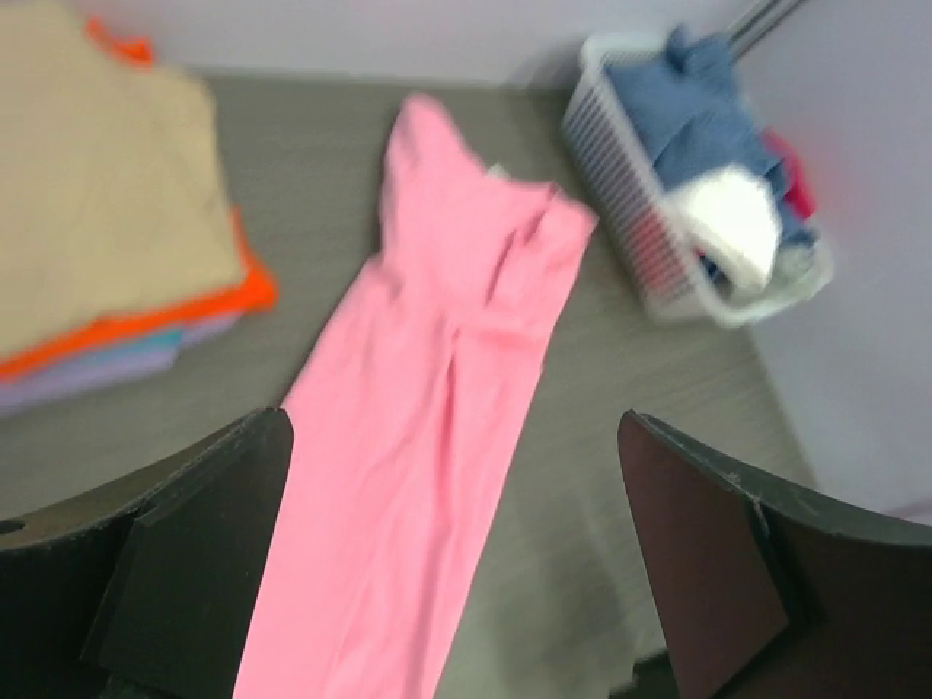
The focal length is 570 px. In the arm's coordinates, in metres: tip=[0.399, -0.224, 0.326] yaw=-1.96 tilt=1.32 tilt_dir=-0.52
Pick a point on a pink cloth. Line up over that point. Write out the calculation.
Pink cloth: at (409, 399)
Where the gripper would land: (262, 535)
Gap right in the image ≈ 0.103 m
Gap up in the image ≈ 0.113 m
Image right, in the arm's axes = (cos(yaw), sin(yaw)) = (cos(-1.96), sin(-1.96)) = (-0.379, -0.925)
Image up, in the arm's axes = (-sin(yaw), cos(yaw)) = (0.925, -0.379)
Move = gap right × image right + gap up × image up = 0.103 × (-0.379, -0.925) + 0.113 × (0.925, -0.379) = (0.065, -0.138) m
Goal = tip + move = (0.399, -0.224) + (0.065, -0.138) = (0.464, -0.362) m
Length of the move = √(0.065² + (-0.138)²) = 0.153 m
Already lined up (within 0.02 m)? 0.153 ≥ 0.02, so no
